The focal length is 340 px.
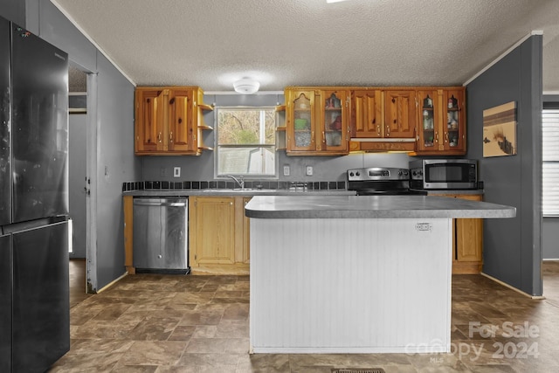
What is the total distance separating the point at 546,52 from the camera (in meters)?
3.60

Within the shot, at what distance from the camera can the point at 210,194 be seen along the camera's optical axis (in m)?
4.01

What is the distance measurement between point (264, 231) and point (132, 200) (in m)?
2.60

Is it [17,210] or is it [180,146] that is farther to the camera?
[180,146]

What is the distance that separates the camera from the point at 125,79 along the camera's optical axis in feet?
13.5

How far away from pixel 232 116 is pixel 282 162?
944mm

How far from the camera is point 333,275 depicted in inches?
80.4

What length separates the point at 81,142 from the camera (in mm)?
4871

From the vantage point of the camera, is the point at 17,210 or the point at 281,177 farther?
the point at 281,177

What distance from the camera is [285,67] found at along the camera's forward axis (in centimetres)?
385

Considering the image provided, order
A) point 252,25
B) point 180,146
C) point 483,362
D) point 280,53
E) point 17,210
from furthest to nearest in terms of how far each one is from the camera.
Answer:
point 180,146 > point 280,53 > point 252,25 > point 483,362 > point 17,210

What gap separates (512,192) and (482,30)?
1.63 metres

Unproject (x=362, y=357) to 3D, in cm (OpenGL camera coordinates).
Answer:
(49, -102, -202)

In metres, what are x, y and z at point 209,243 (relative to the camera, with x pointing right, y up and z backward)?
(-0.83, -0.67, -4.01)

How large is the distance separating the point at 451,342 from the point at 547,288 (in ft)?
6.63

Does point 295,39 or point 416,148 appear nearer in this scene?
point 295,39

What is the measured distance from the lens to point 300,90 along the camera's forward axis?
4441 millimetres

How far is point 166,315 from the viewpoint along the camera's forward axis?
2.75 m

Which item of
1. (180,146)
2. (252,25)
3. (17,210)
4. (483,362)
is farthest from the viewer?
(180,146)

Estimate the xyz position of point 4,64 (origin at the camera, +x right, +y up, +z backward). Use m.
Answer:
(-1.25, 0.56, -1.54)

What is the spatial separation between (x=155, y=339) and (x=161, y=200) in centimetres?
197

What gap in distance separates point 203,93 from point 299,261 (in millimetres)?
3405

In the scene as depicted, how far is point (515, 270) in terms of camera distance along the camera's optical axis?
3.40 metres
